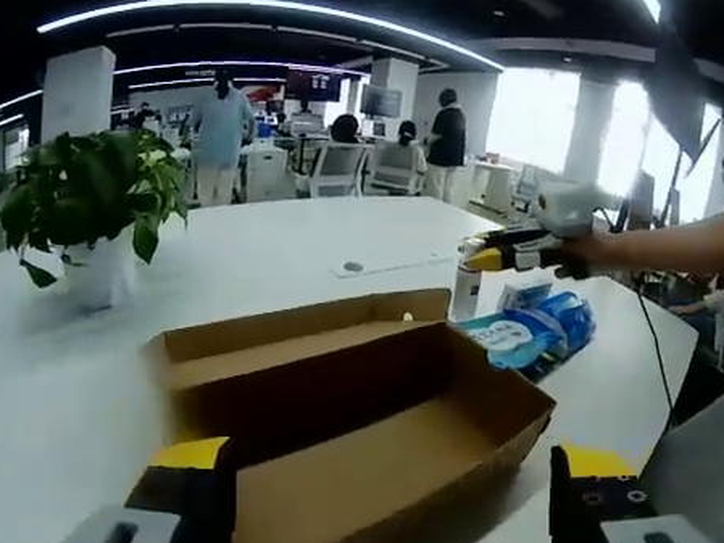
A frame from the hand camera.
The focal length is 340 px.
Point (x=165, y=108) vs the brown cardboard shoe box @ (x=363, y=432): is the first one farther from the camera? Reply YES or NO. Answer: YES
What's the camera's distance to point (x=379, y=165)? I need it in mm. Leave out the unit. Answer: 3448
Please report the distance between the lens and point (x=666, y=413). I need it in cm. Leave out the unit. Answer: 31.6
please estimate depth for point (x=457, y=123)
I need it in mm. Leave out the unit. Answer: 3220
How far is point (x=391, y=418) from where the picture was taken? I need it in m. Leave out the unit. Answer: 0.333
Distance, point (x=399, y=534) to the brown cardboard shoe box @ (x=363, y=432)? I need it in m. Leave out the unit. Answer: 0.126
